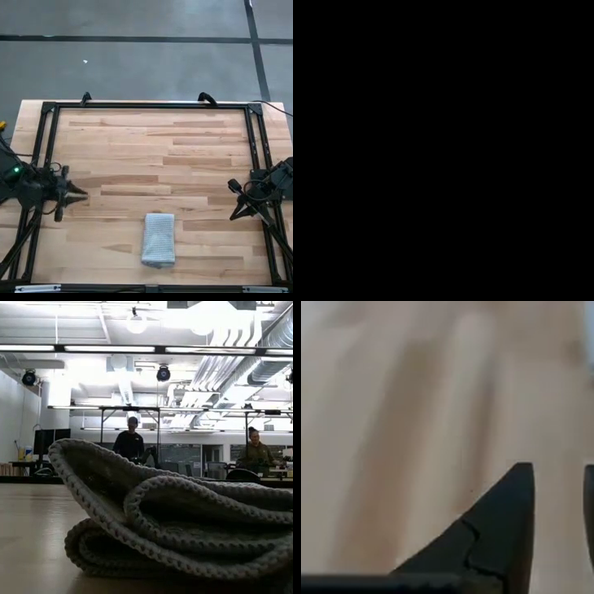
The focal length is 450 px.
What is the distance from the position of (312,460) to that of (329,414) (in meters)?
0.043

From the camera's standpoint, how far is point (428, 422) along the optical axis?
1.088 ft

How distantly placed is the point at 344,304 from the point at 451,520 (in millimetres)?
274

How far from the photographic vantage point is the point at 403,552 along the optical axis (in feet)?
0.874

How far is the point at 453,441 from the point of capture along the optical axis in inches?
12.46

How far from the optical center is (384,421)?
33.8 cm

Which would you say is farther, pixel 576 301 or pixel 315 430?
pixel 576 301

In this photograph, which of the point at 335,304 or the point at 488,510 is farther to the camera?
the point at 335,304

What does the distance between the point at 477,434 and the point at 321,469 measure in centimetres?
10.7

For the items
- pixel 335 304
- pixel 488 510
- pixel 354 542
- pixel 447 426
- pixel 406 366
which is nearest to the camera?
pixel 488 510

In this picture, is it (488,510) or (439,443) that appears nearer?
(488,510)

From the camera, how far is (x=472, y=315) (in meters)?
0.418

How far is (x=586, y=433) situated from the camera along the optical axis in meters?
0.306

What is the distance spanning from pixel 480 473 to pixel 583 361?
0.466 feet

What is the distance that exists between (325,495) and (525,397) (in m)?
0.156

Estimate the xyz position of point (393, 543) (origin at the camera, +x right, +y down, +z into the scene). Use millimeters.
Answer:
(-30, 55, 271)

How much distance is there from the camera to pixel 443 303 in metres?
0.437

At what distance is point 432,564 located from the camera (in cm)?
6.4

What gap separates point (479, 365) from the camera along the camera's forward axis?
0.369 m

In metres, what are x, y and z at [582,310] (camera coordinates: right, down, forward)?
(0.129, -0.132, 0.407)

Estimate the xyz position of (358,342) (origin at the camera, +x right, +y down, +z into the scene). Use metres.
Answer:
(-0.078, -0.093, 0.406)

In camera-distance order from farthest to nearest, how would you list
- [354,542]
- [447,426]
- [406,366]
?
[406,366]
[447,426]
[354,542]

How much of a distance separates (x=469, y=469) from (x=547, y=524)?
0.065m
